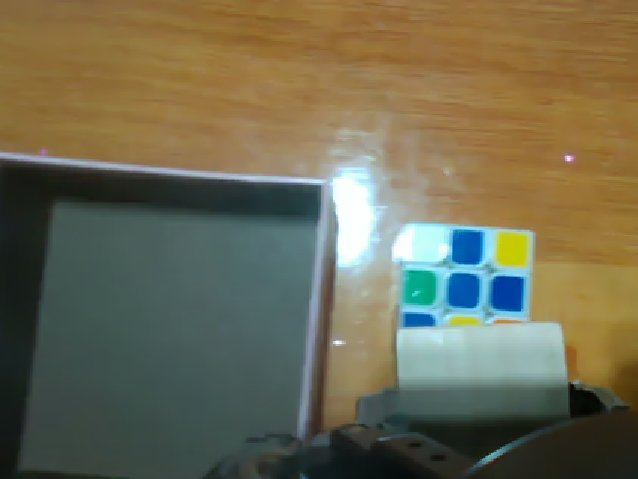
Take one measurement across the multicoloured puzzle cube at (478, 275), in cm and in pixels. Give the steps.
Real span ≈ 5.5 cm
Edges: (400, 275), (531, 275)
Apparent span = 531 − 400 = 131 px
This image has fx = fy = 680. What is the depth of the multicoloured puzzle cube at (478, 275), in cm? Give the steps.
Depth = focal length × real span ÷ apparent span = 680 × 5.5 ÷ 131 = 28.5 cm
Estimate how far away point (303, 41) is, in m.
0.354
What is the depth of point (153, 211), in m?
0.351
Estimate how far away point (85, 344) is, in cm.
34.8
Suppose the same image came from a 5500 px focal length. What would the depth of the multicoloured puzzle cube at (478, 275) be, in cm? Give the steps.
Depth = focal length × real span ÷ apparent span = 5500 × 5.5 ÷ 131 = 230.9 cm
